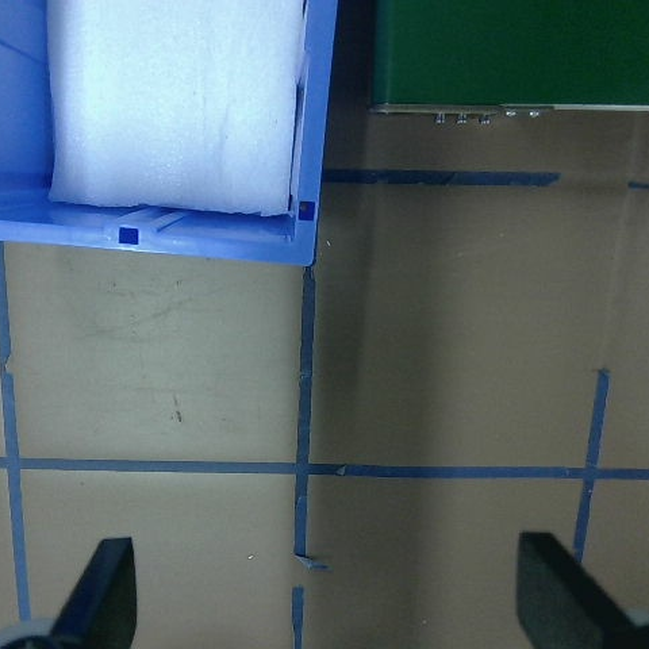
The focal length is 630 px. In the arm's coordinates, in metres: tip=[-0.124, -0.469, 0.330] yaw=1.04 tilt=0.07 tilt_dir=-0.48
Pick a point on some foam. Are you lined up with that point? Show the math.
Foam: at (175, 91)
Going straight down, the gripper lands at: (289, 319)
Error right in the picture ~ -0.074 m
Error up in the picture ~ 0.165 m
Picture right, in the arm's axes = (cos(yaw), sin(yaw)) = (cos(1.04), sin(1.04)) = (0.506, 0.862)
Picture up, in the arm's axes = (-sin(yaw), cos(yaw)) = (-0.862, 0.506)
Move = error right * picture right + error up * picture up = -0.074 * (0.506, 0.862) + 0.165 * (-0.862, 0.506) = (-0.180, 0.020) m
Target = tip + move = (-0.124, -0.469) + (-0.180, 0.020) = (-0.304, -0.449) m
Length of the move = sqrt((-0.180)**2 + 0.020**2) = 0.181 m
Lined up (within 0.02 m)? 0.181 >= 0.02, so no
